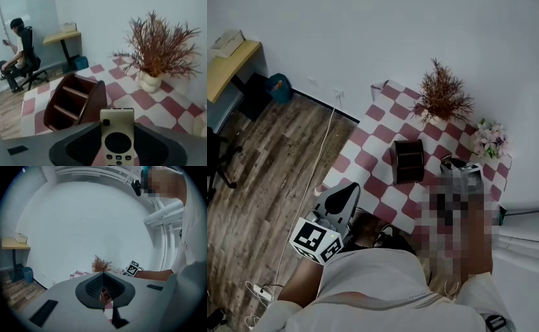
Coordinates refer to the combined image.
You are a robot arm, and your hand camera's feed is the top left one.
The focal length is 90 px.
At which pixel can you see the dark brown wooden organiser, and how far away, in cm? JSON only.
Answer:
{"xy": [70, 101], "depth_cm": 24.9}

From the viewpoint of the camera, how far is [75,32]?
1.363m

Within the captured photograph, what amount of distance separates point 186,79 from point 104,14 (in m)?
0.630

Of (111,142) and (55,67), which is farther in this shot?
(55,67)

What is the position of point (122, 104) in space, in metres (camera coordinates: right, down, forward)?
(0.062, 0.073, 0.291)

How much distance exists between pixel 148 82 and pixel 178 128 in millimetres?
180

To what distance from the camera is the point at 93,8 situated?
0.621m

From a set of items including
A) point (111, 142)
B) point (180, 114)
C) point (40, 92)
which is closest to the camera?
point (111, 142)

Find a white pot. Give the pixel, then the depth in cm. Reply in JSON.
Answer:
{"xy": [150, 83], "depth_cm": 27.5}

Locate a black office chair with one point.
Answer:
(29, 52)

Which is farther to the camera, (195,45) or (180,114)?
(180,114)

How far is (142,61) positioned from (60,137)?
29.0 cm

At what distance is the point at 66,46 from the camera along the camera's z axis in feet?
5.306

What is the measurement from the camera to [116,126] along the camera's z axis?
92 millimetres

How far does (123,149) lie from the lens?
91mm

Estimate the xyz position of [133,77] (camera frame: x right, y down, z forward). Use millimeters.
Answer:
(136, -22, 380)

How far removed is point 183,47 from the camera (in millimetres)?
183

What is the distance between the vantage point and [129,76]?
39.1 cm

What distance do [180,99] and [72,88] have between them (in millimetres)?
386

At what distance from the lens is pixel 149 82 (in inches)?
10.79
